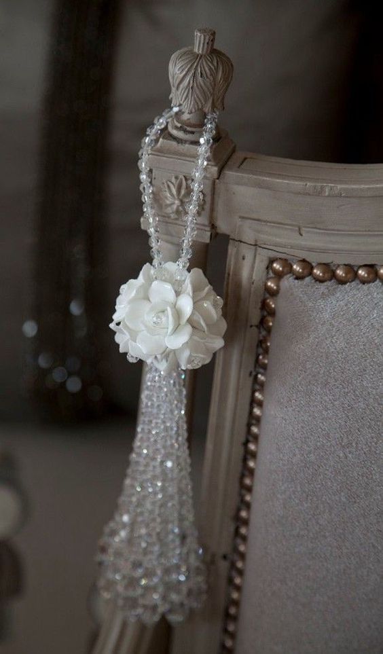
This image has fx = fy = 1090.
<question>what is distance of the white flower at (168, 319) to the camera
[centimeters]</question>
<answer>roughly 56.5 cm</answer>
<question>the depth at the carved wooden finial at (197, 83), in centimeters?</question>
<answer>roughly 55.3 cm</answer>
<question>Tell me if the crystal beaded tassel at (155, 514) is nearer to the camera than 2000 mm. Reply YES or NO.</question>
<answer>YES</answer>
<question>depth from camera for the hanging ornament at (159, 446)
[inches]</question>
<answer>roughly 25.6 in</answer>
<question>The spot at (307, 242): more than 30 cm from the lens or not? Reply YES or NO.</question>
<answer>YES</answer>
